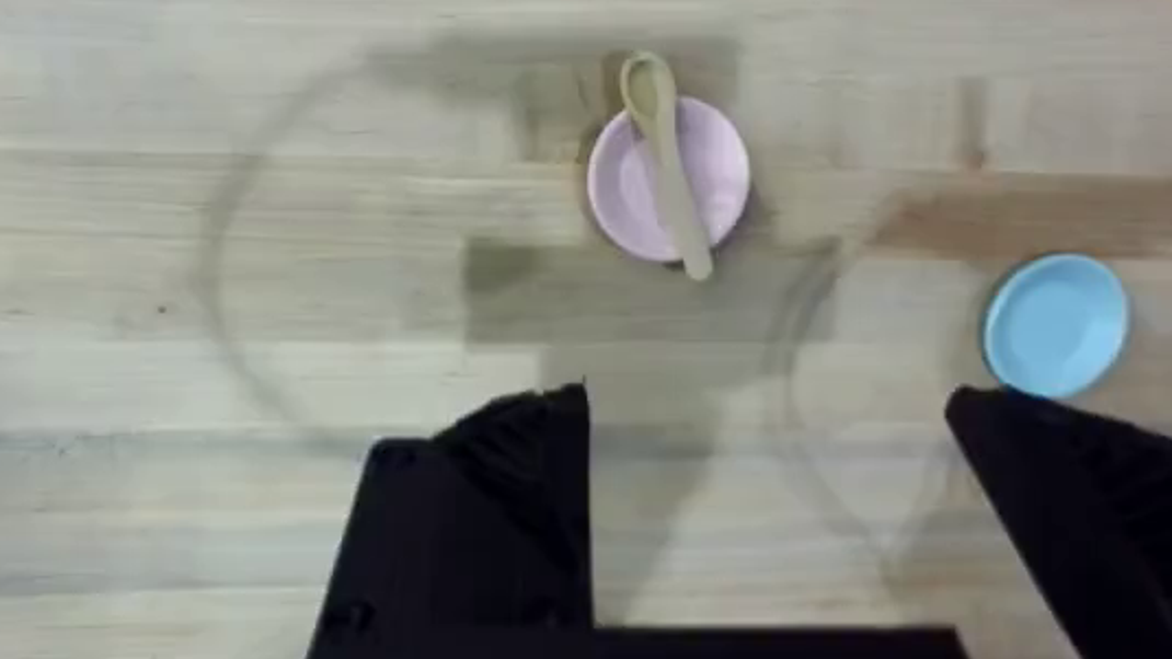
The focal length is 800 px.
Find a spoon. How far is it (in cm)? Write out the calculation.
Pixel: (664, 158)
Opposite edges: (639, 50), (688, 275)
Size in pixels = √((688 − 639)² + (275 − 50)²) = 230 px
Real size ≈ 10.9 cm
Depth = focal length × real size ÷ size in pixels = 800 × 10.9 ÷ 230 = 37.9 cm
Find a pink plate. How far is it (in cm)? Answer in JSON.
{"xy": [710, 160], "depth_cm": 39.1}
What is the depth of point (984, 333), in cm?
42.6
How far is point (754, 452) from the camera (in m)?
0.440
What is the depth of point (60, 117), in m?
0.366
